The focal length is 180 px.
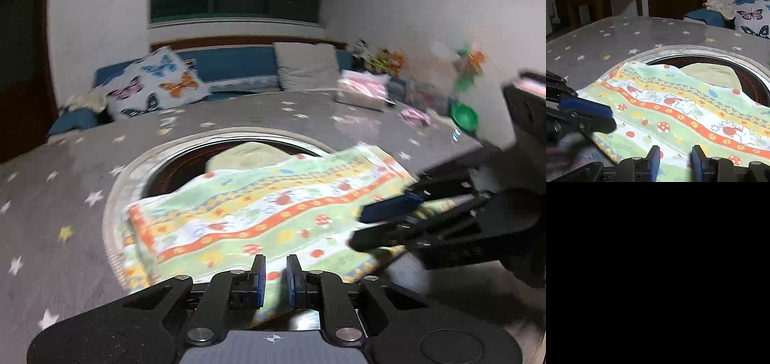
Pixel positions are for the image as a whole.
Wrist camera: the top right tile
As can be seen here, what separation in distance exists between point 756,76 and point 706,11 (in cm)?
118.5

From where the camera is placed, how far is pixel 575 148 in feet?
0.61

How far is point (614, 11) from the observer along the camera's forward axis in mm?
2806

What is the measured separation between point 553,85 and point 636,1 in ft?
8.60

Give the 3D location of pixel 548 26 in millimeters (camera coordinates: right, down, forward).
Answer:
(-2606, -1558, 3586)

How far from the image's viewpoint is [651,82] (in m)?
0.26

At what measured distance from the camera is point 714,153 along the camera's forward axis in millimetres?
153

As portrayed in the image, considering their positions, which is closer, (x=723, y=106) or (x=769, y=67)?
(x=723, y=106)

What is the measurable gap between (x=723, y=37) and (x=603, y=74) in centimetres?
31.4

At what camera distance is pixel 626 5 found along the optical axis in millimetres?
2573

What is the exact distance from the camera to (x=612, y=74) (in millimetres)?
293

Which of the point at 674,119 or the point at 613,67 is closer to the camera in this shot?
the point at 674,119

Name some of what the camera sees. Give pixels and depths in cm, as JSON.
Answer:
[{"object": "pale cloth", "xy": [712, 76], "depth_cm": 28.6}]

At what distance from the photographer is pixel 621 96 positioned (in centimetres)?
23.5

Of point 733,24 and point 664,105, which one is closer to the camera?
point 664,105

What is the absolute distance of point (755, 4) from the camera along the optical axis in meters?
1.26

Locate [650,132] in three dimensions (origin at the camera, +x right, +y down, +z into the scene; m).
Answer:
(-0.008, 0.041, 0.180)

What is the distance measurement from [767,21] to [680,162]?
4.713 feet
